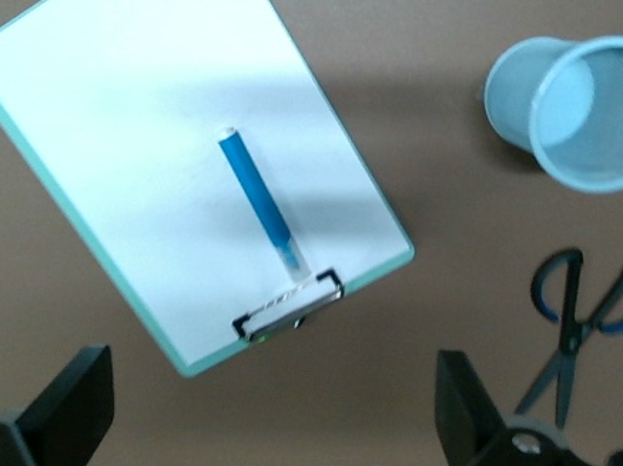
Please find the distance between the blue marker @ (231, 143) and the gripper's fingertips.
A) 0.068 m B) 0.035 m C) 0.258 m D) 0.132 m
C)
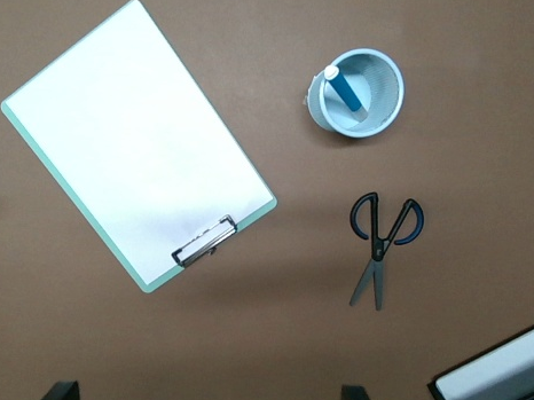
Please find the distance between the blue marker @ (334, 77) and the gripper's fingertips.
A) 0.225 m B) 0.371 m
B)
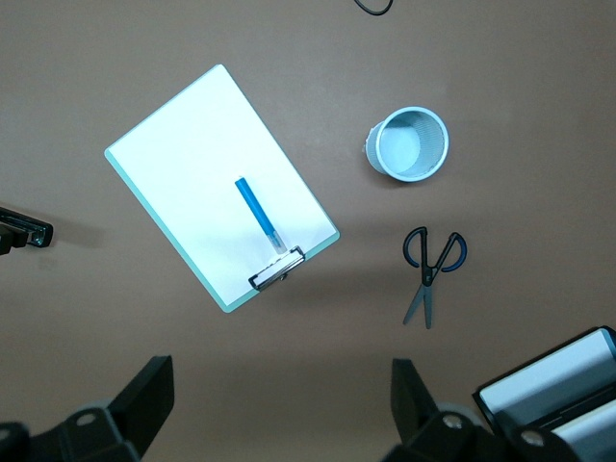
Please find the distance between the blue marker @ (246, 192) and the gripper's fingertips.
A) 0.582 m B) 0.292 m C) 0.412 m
C)
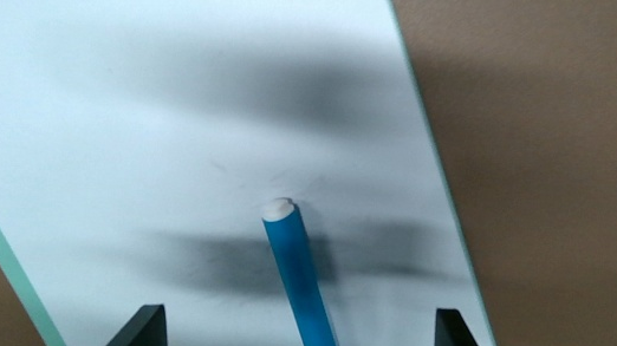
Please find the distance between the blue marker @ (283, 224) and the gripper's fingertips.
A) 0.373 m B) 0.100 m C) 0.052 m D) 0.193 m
C)
